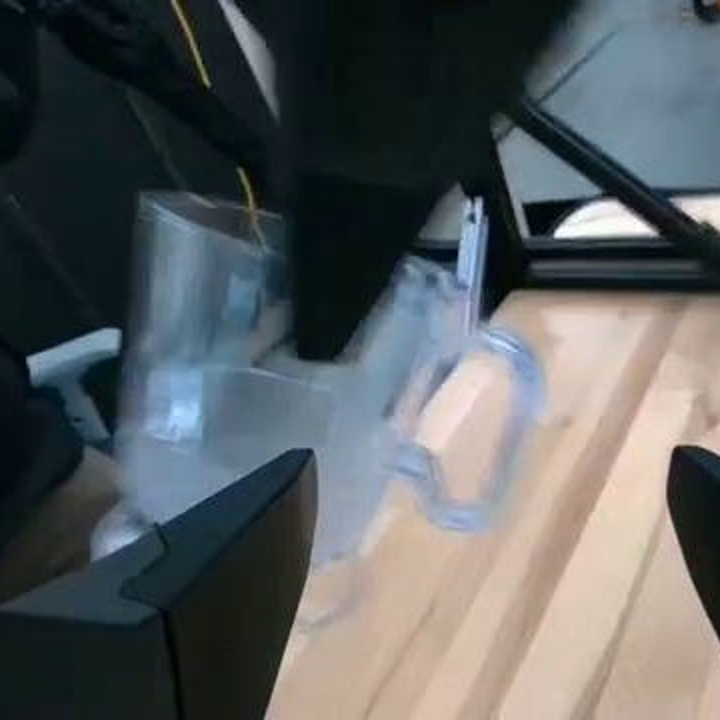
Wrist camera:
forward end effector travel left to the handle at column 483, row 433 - 0.369 m
